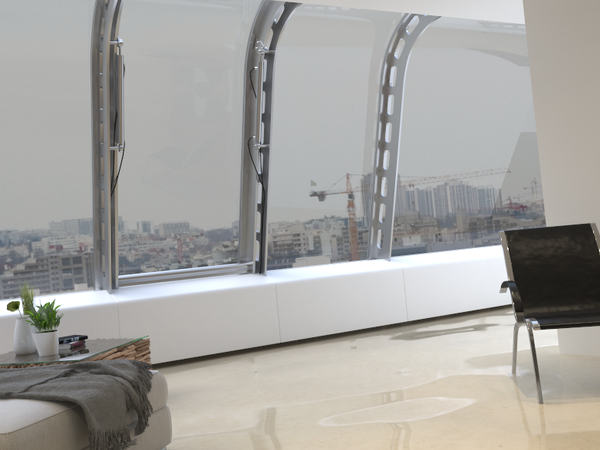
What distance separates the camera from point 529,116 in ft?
27.9

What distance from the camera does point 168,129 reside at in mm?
6260

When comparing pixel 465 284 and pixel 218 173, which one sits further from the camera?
pixel 465 284

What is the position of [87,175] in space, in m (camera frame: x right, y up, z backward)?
(-1.89, 0.44, -5.98)

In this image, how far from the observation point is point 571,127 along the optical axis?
4.98 meters

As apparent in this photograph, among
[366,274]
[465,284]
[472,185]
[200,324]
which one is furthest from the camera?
[472,185]

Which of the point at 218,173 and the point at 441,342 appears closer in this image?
the point at 441,342

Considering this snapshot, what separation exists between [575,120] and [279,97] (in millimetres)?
2878

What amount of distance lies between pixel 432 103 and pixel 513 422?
16.0 ft

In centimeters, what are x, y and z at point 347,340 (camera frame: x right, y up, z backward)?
(47, -113, -667)

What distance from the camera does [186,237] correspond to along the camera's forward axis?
21.6 feet

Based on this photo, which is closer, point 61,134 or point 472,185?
point 61,134

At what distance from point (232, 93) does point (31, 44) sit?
185 centimetres

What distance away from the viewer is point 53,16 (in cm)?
545

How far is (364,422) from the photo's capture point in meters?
3.70

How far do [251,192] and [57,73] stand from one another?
82.7 inches

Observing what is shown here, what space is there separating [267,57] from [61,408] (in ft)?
14.3

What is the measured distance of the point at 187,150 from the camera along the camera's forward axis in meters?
6.39

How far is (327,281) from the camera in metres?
6.86

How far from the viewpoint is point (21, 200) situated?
575cm

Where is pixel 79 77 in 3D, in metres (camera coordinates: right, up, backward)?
(-1.89, 1.27, -5.77)

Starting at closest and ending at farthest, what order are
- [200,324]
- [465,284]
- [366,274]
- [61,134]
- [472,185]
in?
1. [61,134]
2. [200,324]
3. [366,274]
4. [465,284]
5. [472,185]

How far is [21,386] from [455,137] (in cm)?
613
